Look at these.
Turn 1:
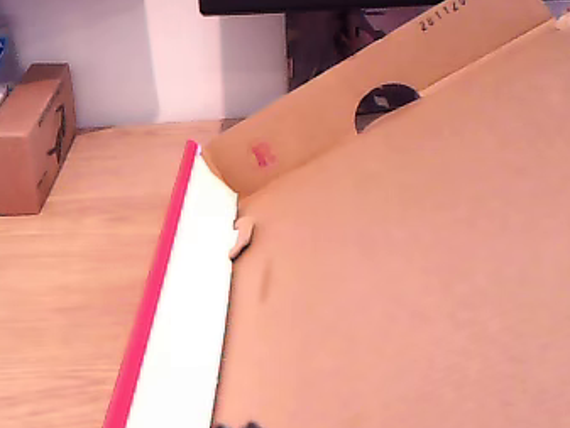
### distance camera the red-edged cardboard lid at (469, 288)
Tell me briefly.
About 27.7 cm from the camera.

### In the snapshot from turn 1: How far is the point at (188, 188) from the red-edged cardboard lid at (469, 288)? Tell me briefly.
approx 18.8 cm

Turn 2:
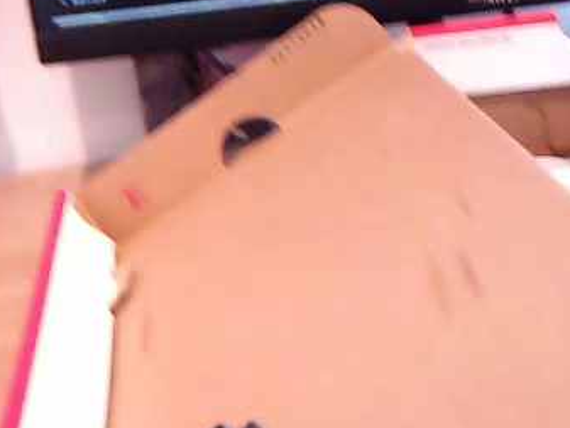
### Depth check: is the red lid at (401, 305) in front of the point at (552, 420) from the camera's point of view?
No

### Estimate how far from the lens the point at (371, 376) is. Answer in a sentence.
That's 23.4 cm.

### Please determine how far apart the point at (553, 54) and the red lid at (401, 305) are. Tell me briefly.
25.6 cm

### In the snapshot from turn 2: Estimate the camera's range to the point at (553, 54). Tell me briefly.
Around 45.2 cm.

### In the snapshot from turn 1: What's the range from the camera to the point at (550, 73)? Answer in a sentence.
The depth is 38.4 cm.

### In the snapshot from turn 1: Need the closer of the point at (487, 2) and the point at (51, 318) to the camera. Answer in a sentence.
The point at (51, 318) is nearer.

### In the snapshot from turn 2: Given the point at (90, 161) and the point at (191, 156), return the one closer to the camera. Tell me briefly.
the point at (191, 156)

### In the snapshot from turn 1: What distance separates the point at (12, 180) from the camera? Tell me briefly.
47.8 cm or so.

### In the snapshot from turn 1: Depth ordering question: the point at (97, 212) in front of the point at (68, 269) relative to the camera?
No

